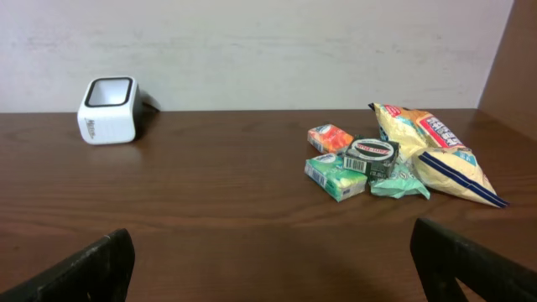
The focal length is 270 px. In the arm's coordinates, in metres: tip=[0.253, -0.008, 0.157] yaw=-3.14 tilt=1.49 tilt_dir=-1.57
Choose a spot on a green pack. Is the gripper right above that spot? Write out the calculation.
Green pack: at (341, 181)
Spot straight below the gripper: below the picture
Error right in the picture: about 0.099 m
Error up in the picture: about 0.227 m
Picture right, in the arm's axes = (cos(yaw), sin(yaw)) = (cos(-3.14), sin(-3.14)) = (-1.000, -0.002)
Picture up, in the arm's axes = (-sin(yaw), cos(yaw)) = (0.002, -1.000)
Move = error right * picture right + error up * picture up = 0.099 * (-1.000, -0.002) + 0.227 * (0.002, -1.000) = (-0.099, -0.227) m
Target = tip + move = (0.253, -0.008) + (-0.099, -0.227) = (0.154, -0.235) m
Length of the move = sqrt((-0.099)^2 + (-0.227)^2) = 0.248 m
Lined up (within 0.02 m)? 0.248 >= 0.02, so no
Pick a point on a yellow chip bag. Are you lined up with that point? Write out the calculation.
Yellow chip bag: at (448, 171)
Spot straight below the gripper: below the picture
Error right in the picture: about 0.230 m
Error up in the picture: about 0.222 m
Picture right, in the arm's axes = (cos(yaw), sin(yaw)) = (cos(-3.14), sin(-3.14)) = (-1.000, -0.002)
Picture up, in the arm's axes = (-sin(yaw), cos(yaw)) = (0.002, -1.000)
Move = error right * picture right + error up * picture up = 0.230 * (-1.000, -0.002) + 0.222 * (0.002, -1.000) = (-0.230, -0.222) m
Target = tip + move = (0.253, -0.008) + (-0.230, -0.222) = (0.023, -0.230) m
Length of the move = sqrt((-0.230)^2 + (-0.222)^2) = 0.320 m
Lined up (within 0.02 m)? 0.320 >= 0.02, so no
